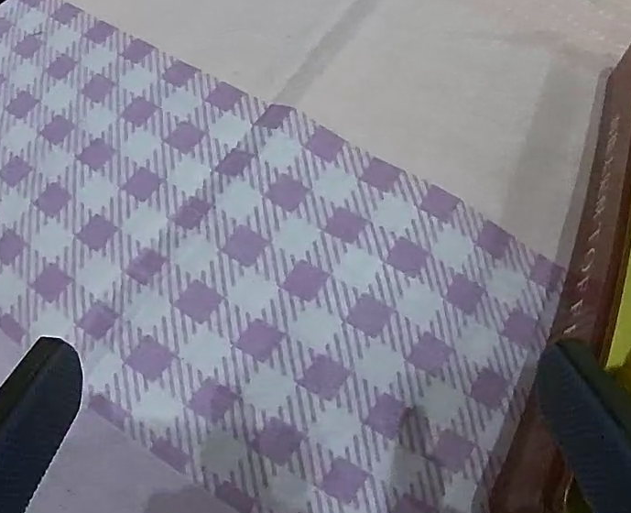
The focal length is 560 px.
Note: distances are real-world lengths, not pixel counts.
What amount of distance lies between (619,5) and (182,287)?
0.294 m

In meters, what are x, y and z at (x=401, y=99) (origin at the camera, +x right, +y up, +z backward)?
(0.037, 0.067, -0.235)

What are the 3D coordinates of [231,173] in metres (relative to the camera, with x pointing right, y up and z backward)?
(-0.032, 0.032, -0.215)

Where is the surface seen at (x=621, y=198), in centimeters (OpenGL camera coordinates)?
(10.5, 1.7, -17.3)

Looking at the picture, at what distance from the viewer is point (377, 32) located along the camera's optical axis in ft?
0.822

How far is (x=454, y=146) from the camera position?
22.7 centimetres

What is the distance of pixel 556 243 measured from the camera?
21.3 cm

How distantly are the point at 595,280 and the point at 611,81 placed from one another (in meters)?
0.132

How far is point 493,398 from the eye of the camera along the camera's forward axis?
0.617 ft

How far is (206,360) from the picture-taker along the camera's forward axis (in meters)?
0.187

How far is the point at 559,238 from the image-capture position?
214 millimetres

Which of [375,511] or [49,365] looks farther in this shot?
[375,511]

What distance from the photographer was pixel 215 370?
186 mm

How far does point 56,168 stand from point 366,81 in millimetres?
137

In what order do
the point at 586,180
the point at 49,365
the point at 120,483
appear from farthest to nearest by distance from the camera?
the point at 586,180, the point at 120,483, the point at 49,365

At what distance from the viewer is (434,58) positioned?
246 millimetres

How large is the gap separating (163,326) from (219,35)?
138 millimetres

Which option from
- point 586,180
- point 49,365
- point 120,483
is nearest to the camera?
point 49,365

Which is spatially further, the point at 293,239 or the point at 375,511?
the point at 293,239

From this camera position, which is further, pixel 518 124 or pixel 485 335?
pixel 518 124

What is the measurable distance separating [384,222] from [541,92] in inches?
4.24

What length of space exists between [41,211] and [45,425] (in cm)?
13.7

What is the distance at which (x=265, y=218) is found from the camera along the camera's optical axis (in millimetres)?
208
